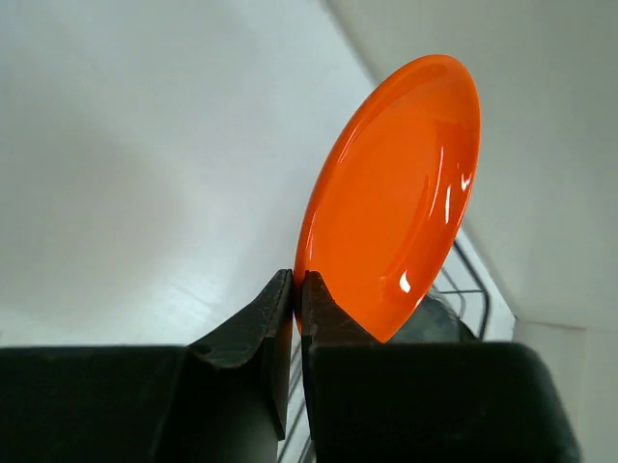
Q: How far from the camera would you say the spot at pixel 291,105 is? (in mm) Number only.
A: 414
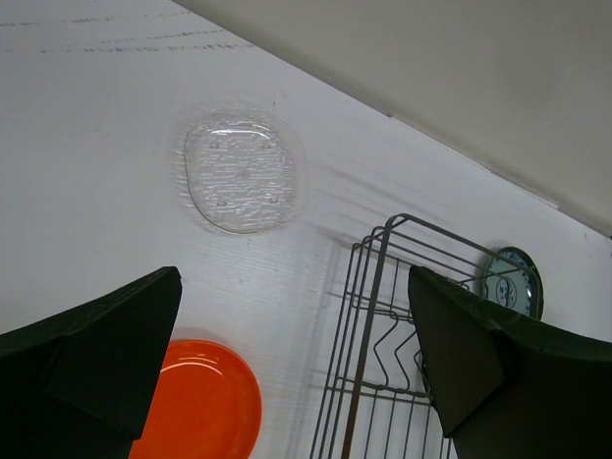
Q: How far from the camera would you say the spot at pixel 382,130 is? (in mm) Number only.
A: 552
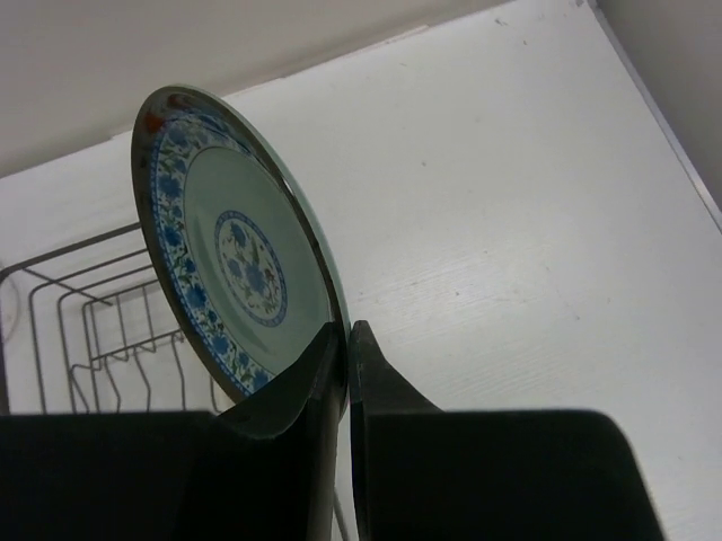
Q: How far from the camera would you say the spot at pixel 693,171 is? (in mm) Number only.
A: 482
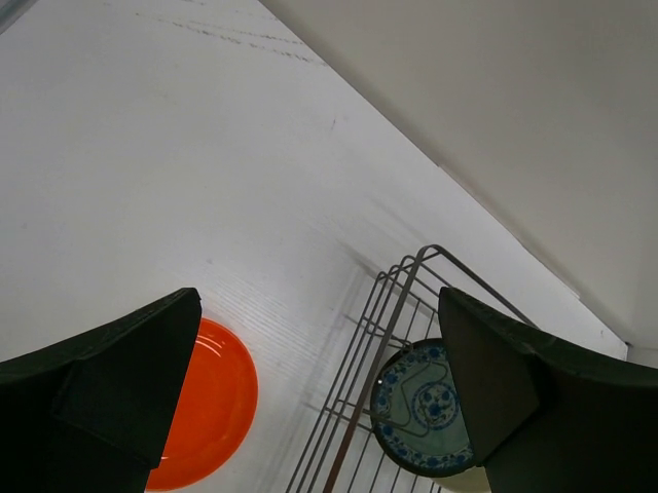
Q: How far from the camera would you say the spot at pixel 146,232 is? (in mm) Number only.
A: 379
